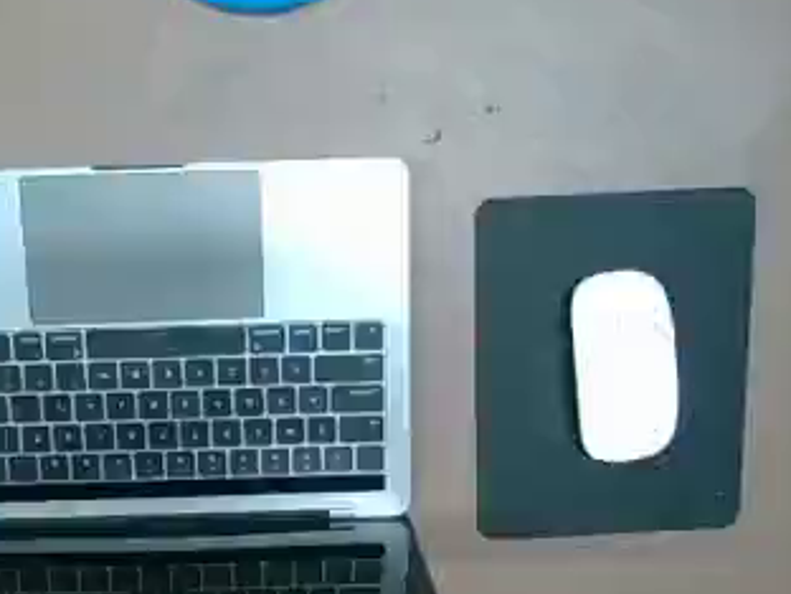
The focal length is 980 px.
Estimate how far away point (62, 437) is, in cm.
59.0
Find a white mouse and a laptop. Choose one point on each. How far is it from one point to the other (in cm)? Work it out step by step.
White mouse: at (624, 338), depth ≈ 55.7 cm
Laptop: at (150, 361), depth ≈ 58.0 cm
Difference in the image plane ≈ 27.3 cm
Depth difference = 58.0 - 55.7 = 2.3 cm
Straight-line distance = √(difference in the image plane² + depth difference²) = √(27.3² + 2.3²) = 27.4 cm
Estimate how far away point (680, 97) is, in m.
0.550
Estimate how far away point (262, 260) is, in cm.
56.7
